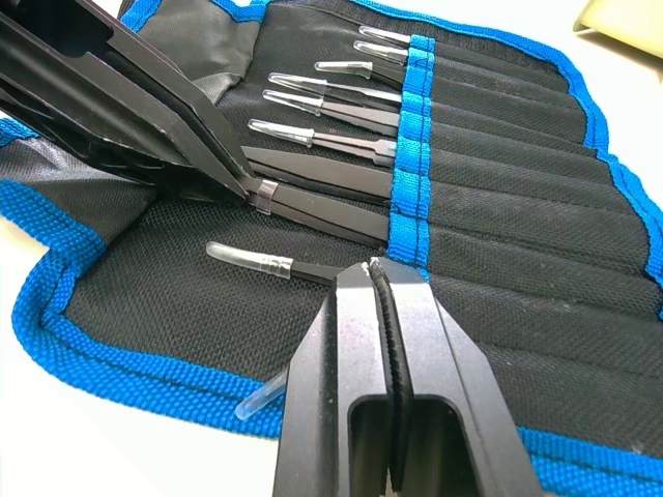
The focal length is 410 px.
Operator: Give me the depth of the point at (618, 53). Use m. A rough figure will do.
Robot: 0.27
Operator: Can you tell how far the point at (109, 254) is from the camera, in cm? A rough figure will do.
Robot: 11
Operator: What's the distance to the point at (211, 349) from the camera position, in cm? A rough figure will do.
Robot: 10
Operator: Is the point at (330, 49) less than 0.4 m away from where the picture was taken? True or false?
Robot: true
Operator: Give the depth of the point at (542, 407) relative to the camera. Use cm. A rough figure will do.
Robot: 10
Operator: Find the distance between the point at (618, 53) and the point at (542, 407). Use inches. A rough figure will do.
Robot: 11
